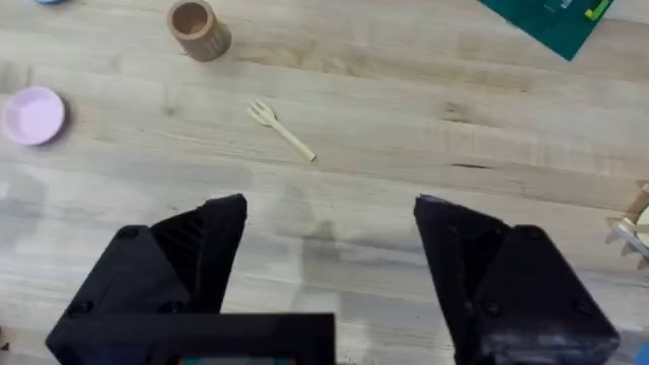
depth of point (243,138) Approximately 49.3 centimeters.
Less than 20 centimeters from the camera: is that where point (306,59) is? No.
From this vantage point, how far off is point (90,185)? Approximately 48.2 centimeters.
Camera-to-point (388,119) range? Approximately 50.0 centimeters.
